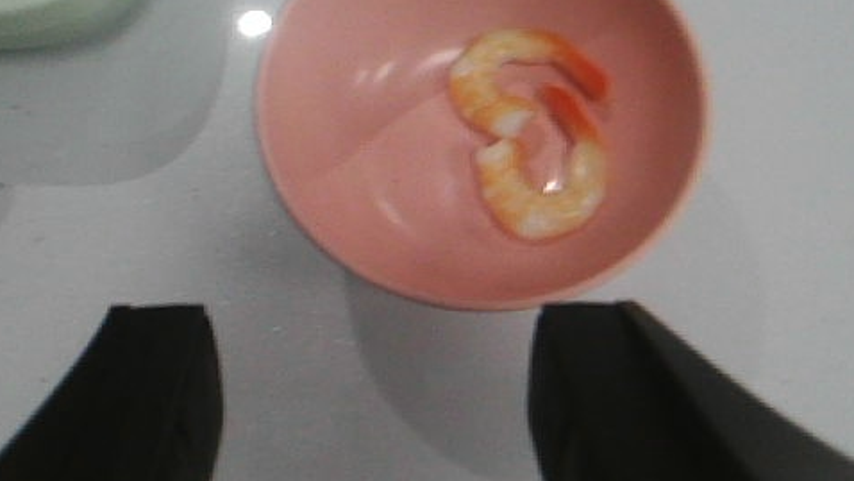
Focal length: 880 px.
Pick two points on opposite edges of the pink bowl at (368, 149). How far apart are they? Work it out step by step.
Actual span ≈ 13.3 cm
Opposite edges: (258, 109), (706, 109)
Apparent span = 706 - 258 = 448 px
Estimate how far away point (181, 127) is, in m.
0.339
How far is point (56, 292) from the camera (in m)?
0.318
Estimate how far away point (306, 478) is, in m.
0.284
